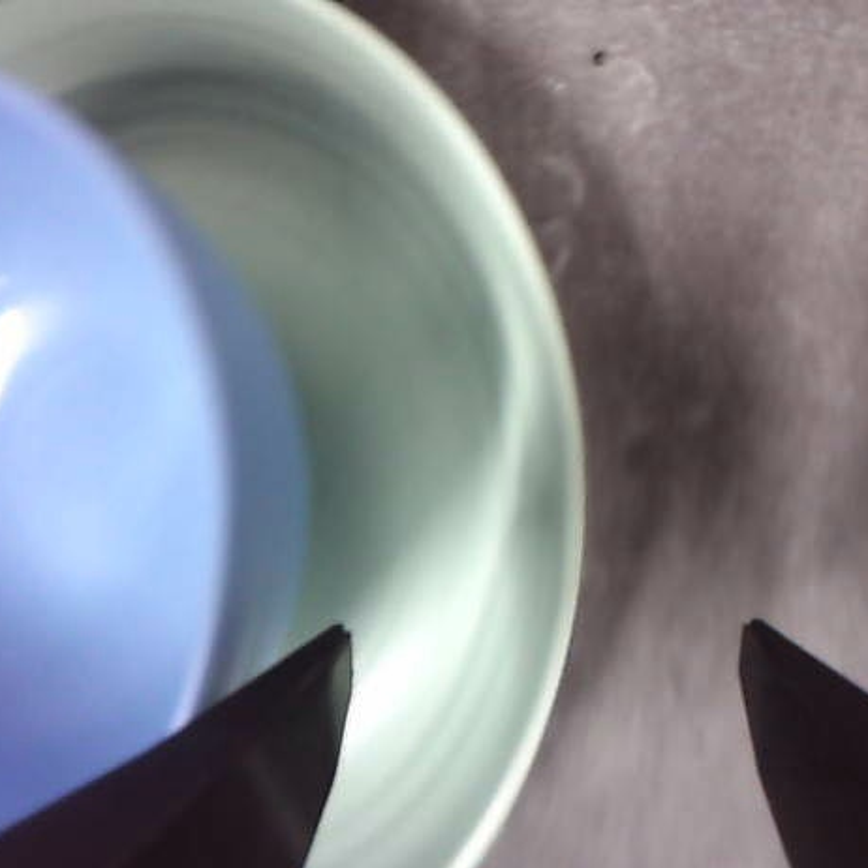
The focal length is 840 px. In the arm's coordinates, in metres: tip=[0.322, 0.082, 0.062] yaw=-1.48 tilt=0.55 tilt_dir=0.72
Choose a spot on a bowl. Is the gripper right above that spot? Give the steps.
Bowl: pixel (61, 431)
Going straight down, the gripper lands at: (618, 618)
Gap right in the image ≈ -0.120 m
Gap up in the image ≈ 0.036 m
Image right, in the arm's axes = (cos(yaw), sin(yaw)) = (cos(-1.48), sin(-1.48)) = (0.091, -0.996)
Image up, in the arm's axes = (-sin(yaw), cos(yaw)) = (0.996, 0.091)
Move = gap right · image right + gap up · image up = -0.120 · (0.091, -0.996) + 0.036 · (0.996, 0.091) = (0.025, 0.123) m
Target = tip + move = (0.322, 0.082) + (0.025, 0.123) = (0.347, 0.205) m
Distance to move = √(0.025² + 0.123²) = 0.126 m
Lined up (within 0.02 m)? 0.126 ≥ 0.02, so no
